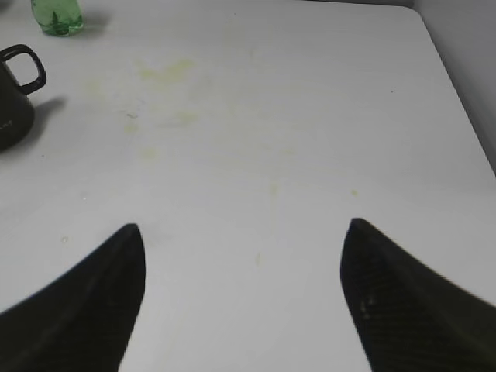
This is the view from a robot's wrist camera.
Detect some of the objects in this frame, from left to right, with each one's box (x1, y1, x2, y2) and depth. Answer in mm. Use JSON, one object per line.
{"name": "black mug", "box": [0, 45, 46, 150], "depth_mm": 390}
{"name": "green glass bottle", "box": [31, 0, 83, 36], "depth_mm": 517}

